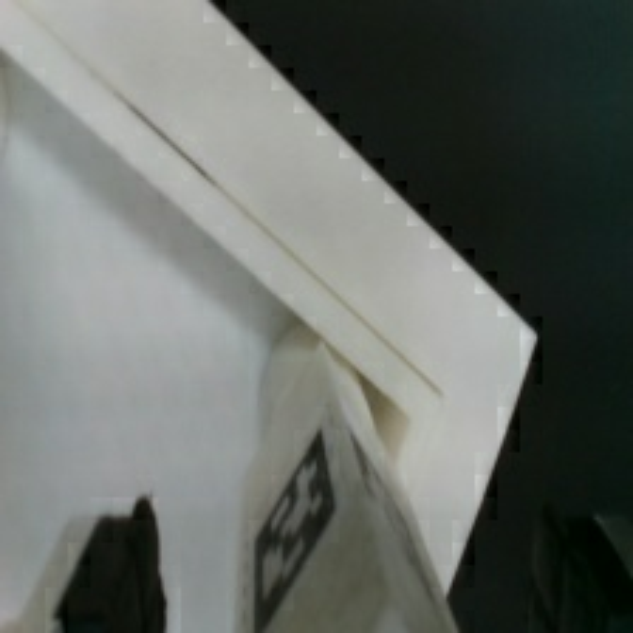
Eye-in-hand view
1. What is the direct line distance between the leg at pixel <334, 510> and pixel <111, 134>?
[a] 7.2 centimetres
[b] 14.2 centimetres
a
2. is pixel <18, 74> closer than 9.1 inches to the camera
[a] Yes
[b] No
a
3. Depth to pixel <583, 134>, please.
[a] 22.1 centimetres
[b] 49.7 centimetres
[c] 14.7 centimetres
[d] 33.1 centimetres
c
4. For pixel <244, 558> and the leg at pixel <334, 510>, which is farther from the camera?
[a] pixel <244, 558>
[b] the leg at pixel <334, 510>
a
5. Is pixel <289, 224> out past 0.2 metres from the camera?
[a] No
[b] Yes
a
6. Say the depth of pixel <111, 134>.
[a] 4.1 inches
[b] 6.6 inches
a
